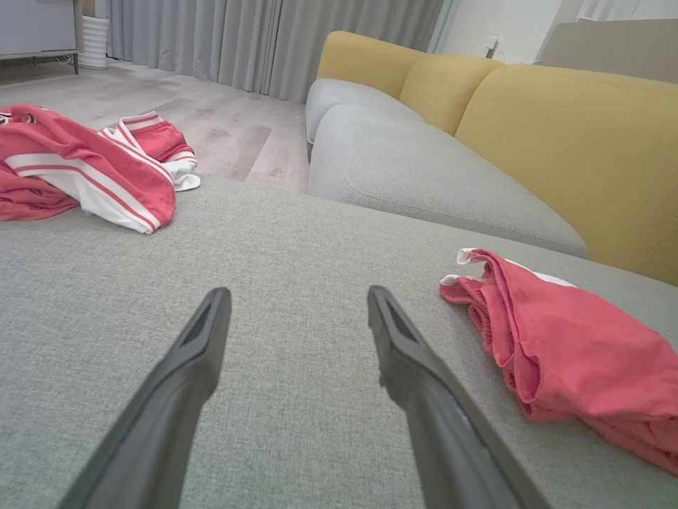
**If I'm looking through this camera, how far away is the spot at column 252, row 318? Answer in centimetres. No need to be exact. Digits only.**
23

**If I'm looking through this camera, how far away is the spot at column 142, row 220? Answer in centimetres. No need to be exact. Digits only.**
27

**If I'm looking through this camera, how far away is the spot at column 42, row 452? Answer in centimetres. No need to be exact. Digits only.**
13

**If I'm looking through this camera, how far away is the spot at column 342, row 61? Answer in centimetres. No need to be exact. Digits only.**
267

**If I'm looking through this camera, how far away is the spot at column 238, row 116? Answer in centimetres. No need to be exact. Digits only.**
236

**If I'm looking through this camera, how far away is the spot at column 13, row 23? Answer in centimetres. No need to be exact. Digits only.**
162

